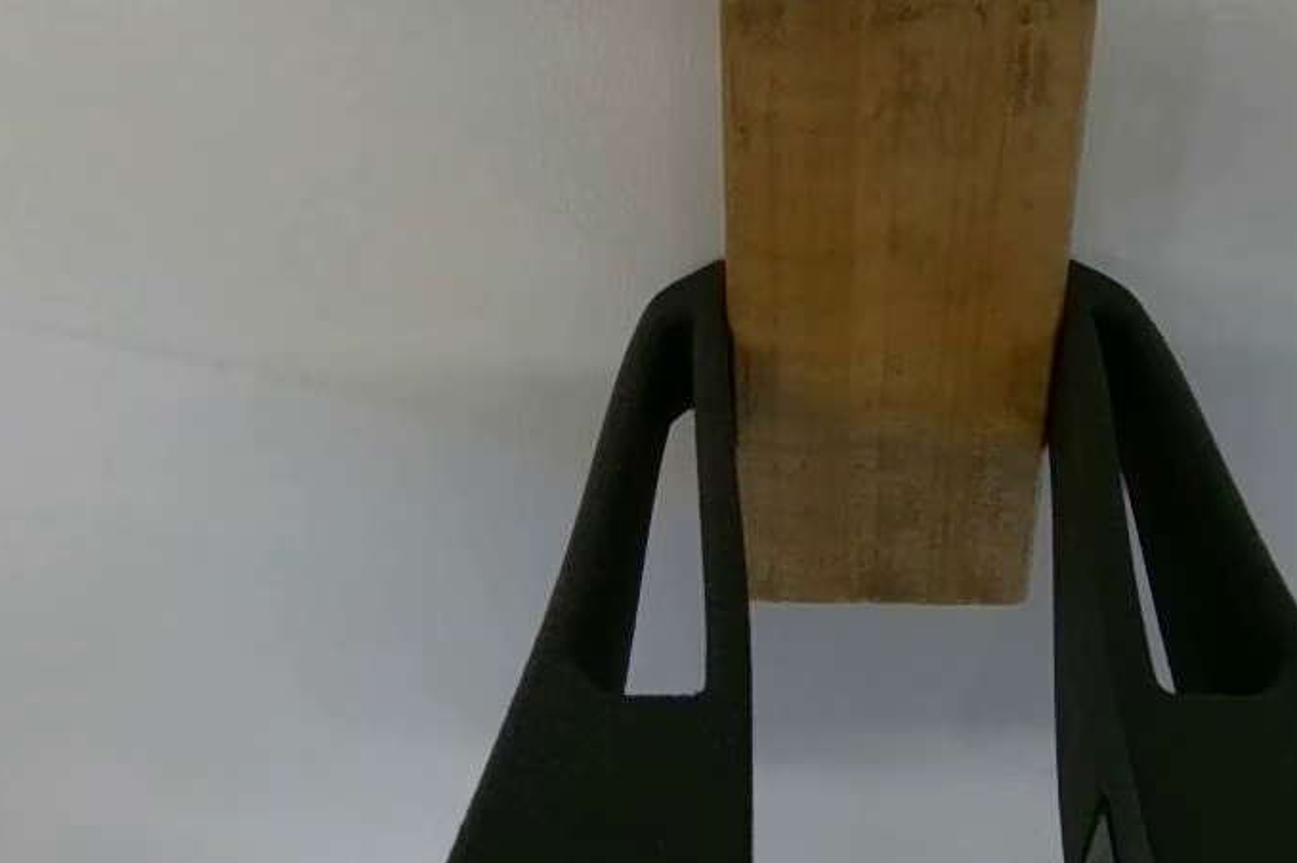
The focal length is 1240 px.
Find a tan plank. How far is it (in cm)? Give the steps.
Pixel: (906, 62)
Endpoints: (726, 281), (1063, 281)
Span in pixels = 1063 - 726 = 337 px
Physical span ~ 3.3 cm
Distance = focal length * physical span / span in pixels = 1240 * 3.3 / 337 = 12.1 cm
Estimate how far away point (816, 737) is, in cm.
19.1
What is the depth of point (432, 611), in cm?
18.1
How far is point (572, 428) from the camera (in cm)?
16.8
